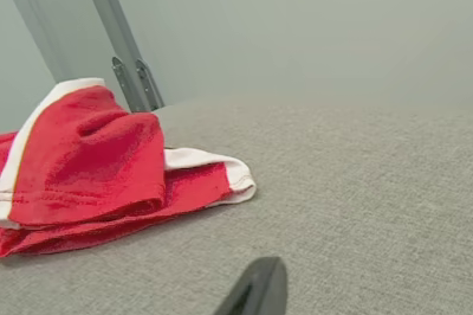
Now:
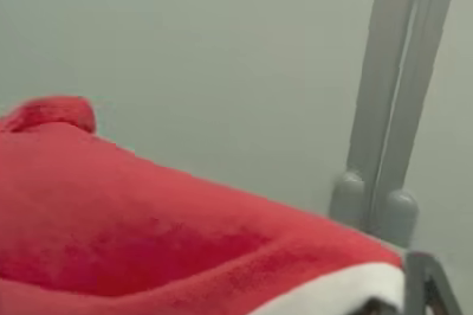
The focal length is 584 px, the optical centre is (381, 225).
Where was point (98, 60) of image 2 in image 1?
[399, 63]
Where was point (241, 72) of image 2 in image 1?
out of view
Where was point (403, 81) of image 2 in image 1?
out of view
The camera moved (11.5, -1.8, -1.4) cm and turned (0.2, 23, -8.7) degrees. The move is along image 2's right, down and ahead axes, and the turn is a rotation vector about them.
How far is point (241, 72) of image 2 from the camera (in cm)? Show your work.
Match in image 1: out of view, so can't triangulate
Depth by eye ≈ 67.2 cm
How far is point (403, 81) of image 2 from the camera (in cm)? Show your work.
Match in image 1: out of view, so can't triangulate
Depth by eye ≈ 60.3 cm
